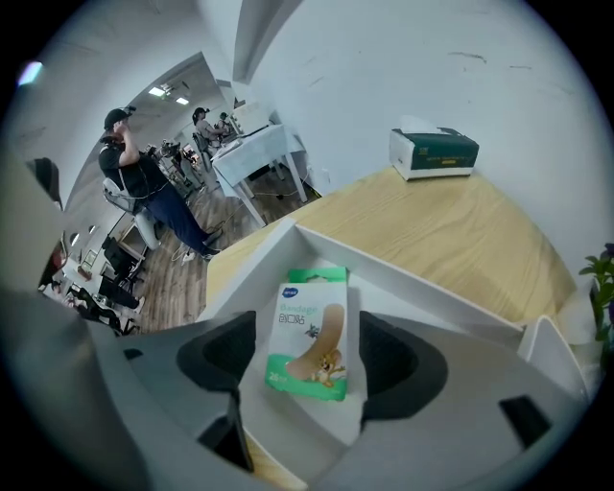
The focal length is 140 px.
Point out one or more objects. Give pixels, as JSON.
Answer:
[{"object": "person", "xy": [144, 182]}]

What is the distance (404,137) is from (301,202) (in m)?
1.37

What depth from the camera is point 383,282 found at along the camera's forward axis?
0.12 m

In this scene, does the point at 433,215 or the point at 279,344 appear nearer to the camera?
the point at 279,344

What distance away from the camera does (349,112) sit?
0.44m

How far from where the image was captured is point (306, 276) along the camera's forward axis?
15.7cm

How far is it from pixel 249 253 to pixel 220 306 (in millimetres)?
126

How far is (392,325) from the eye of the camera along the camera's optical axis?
0.06 metres

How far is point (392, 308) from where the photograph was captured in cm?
12.2

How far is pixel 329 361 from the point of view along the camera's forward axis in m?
0.10

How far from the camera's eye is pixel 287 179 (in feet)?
6.22

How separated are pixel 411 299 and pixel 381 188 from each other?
7.63 inches

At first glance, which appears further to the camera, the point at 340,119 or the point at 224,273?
the point at 340,119

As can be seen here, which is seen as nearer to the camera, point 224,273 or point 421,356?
point 421,356

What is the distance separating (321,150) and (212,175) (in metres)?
3.40

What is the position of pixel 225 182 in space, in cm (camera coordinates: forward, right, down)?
(97.6, -60.5, -46.3)

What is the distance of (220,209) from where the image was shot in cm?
210.3

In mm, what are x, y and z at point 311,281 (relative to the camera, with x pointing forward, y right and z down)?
(152, 7, 41)
